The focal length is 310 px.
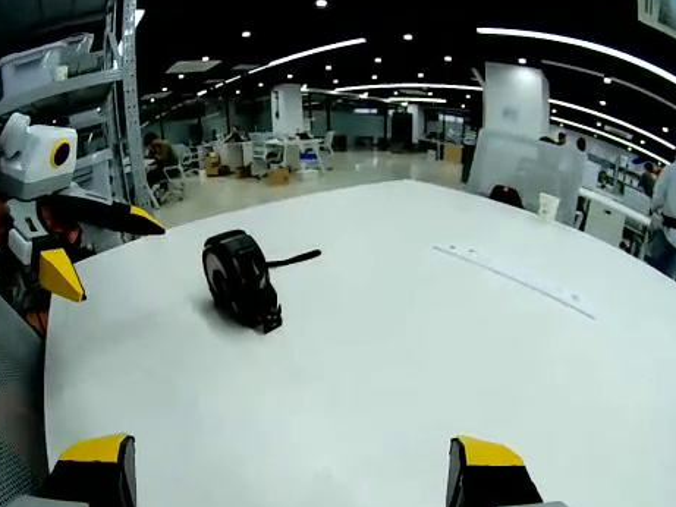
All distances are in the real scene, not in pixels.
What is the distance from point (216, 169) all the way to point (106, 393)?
18.285 ft

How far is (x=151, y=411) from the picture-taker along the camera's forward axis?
7.31 inches

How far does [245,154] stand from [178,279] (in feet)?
16.628

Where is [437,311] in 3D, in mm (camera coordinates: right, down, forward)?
(114, 63, 335)

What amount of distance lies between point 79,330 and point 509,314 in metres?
0.522

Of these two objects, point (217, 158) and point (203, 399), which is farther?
point (217, 158)

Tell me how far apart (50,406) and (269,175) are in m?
4.812

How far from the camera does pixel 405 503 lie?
5.43 inches

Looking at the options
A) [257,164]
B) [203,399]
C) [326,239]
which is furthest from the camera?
[257,164]

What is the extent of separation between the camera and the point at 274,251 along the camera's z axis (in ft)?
1.576

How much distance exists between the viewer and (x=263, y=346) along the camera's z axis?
27.1 centimetres

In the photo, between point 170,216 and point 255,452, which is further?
point 170,216

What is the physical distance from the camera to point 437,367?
253 mm

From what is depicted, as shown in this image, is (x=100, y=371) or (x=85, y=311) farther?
(x=85, y=311)

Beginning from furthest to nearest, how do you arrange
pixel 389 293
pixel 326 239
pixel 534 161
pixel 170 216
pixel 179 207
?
pixel 179 207
pixel 170 216
pixel 534 161
pixel 326 239
pixel 389 293

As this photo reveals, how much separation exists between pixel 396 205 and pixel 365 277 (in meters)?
0.399

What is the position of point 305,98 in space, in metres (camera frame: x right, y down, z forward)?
(-0.523, -3.000, 5.449)

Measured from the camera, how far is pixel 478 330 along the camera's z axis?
303mm

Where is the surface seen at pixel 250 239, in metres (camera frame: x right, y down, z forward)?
(-0.087, -0.015, 0.300)

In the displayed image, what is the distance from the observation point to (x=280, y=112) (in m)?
5.370

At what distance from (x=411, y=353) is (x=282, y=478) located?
0.528ft

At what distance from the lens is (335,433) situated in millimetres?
188

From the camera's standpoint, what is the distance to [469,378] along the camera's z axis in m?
0.238
